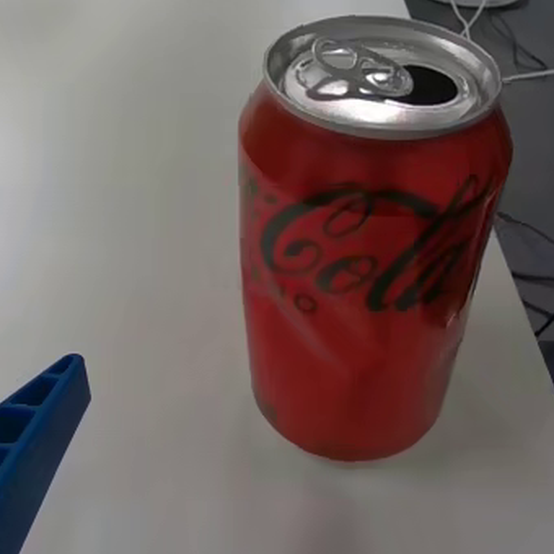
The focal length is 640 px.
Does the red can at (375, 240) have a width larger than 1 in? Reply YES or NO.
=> YES
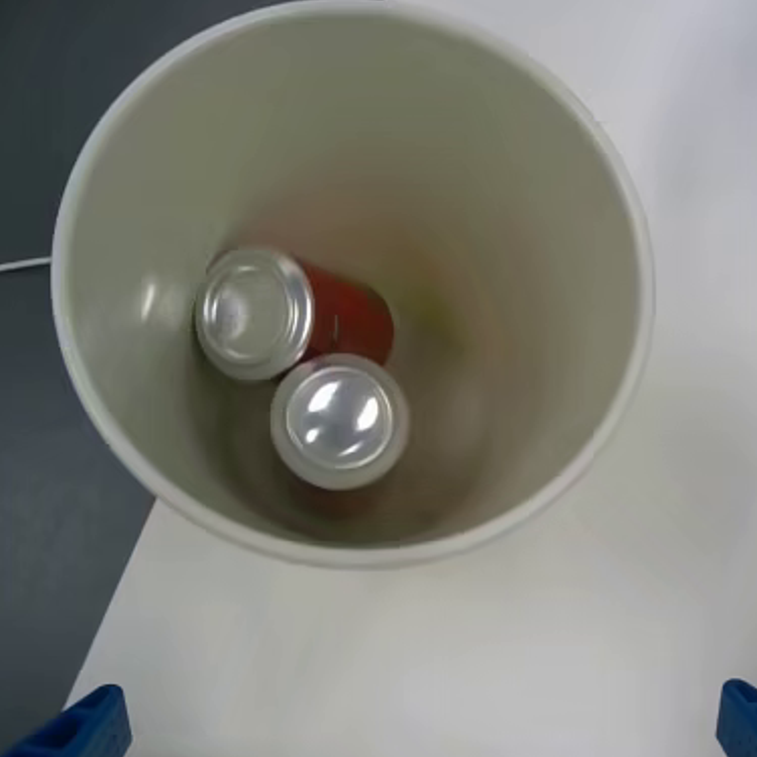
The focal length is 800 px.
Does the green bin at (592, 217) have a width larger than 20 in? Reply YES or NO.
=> NO
